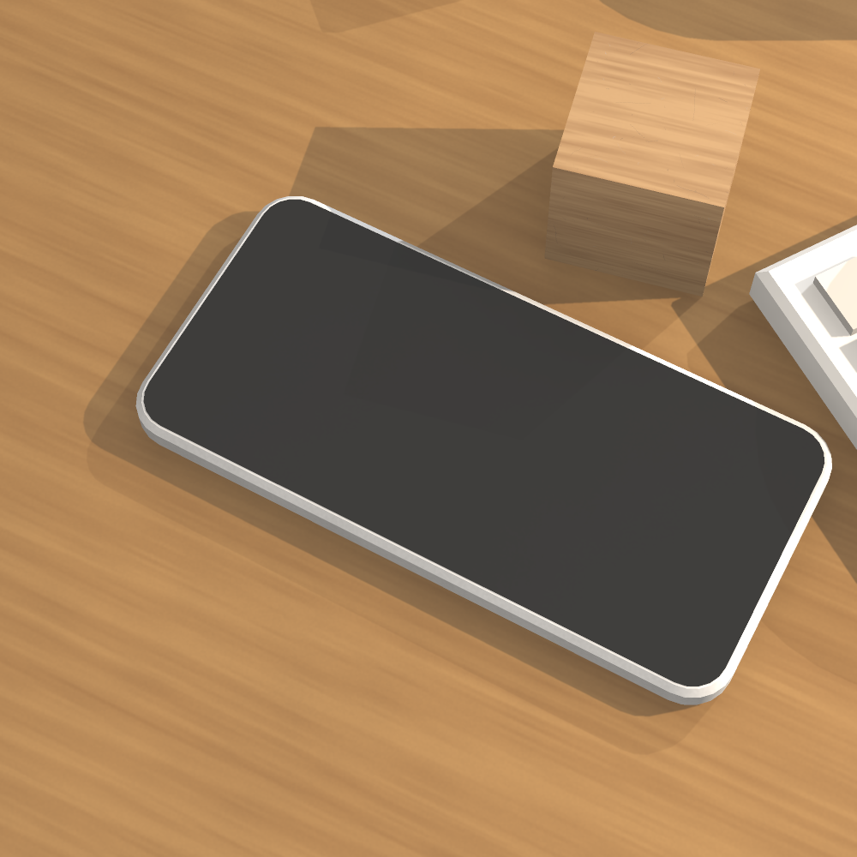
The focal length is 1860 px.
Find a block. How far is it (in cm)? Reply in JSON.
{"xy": [648, 162], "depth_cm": 41.9}
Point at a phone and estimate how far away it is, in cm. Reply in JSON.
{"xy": [490, 446], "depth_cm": 42.3}
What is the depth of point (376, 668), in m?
0.409
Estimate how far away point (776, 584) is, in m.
0.409
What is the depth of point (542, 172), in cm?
46.5
